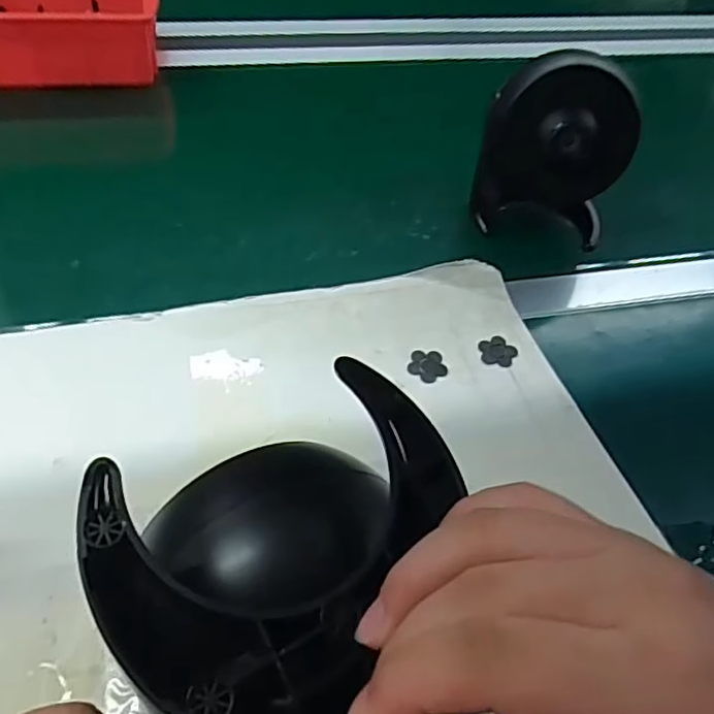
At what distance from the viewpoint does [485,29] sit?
0.931 meters

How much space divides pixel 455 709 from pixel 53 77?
0.686 m

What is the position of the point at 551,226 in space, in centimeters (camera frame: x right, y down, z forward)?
(16.2, -10.8, 53.6)

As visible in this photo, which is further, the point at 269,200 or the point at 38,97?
the point at 38,97

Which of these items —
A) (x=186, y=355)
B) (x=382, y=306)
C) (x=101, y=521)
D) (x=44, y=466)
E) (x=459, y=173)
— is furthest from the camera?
(x=459, y=173)

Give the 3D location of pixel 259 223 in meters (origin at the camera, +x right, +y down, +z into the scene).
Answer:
(-0.080, -0.109, 0.528)

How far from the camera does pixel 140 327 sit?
0.428 metres

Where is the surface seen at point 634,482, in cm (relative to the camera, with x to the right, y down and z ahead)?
(16.3, 7.4, 38.1)

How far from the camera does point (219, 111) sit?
0.646 m

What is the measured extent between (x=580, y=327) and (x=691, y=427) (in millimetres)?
103

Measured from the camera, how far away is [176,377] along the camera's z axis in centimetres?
40.6

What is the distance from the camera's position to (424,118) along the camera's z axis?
706 mm

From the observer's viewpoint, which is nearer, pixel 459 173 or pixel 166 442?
pixel 166 442

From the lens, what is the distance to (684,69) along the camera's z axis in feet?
4.472

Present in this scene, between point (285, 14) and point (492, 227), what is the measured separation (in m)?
0.522

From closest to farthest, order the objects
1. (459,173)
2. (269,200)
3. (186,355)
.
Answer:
(186,355) < (269,200) < (459,173)

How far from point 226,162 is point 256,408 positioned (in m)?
0.286

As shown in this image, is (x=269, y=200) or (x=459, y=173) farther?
(x=459, y=173)

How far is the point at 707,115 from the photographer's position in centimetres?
134.9

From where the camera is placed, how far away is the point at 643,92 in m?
1.454

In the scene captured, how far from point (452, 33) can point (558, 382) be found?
668mm

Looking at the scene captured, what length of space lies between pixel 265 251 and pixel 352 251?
68 millimetres

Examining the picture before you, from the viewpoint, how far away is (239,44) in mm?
785
